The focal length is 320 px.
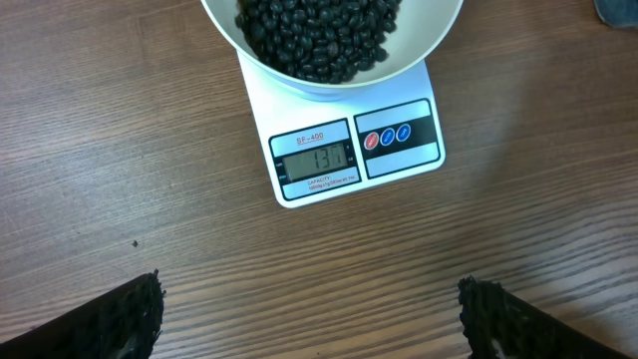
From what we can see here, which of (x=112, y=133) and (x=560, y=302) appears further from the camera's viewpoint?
(x=560, y=302)

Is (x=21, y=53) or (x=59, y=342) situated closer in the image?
(x=59, y=342)

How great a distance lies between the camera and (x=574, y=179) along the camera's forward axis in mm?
310

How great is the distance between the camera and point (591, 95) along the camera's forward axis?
0.31 meters

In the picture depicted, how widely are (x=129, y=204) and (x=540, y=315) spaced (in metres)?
0.29

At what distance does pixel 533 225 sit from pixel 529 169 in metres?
0.05

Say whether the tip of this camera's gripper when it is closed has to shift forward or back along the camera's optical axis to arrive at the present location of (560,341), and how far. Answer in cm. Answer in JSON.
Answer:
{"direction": "back", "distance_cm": 3.3}

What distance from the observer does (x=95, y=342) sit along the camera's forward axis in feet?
0.23

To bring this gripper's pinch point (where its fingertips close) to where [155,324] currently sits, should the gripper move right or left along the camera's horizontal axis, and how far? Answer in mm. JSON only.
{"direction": "left", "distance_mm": 47}

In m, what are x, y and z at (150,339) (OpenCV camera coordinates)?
(-0.048, 0.045, 0.090)

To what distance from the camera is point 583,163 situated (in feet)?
1.02

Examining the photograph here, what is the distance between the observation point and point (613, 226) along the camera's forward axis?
313 mm

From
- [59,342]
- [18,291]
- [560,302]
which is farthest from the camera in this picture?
[560,302]

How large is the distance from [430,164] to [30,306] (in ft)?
1.17

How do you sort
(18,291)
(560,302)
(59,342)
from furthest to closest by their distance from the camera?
1. (560,302)
2. (18,291)
3. (59,342)

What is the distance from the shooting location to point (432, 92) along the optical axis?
27.6 centimetres

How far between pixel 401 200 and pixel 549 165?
0.496ft

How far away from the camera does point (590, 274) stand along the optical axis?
1.018ft

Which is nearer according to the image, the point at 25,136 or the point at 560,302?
the point at 25,136

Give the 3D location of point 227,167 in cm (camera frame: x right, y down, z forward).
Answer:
(-8.1, -1.1, 28.2)

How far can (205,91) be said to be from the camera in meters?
0.28

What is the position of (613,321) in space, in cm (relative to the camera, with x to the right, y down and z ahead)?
(28.5, 13.7, 31.2)

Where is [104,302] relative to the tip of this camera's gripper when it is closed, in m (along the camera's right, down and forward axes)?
(-0.048, -0.006, -0.022)

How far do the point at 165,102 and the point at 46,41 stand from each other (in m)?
0.11

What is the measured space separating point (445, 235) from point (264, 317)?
17.9cm

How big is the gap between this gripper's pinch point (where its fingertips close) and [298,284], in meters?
0.20

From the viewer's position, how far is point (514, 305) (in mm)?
77
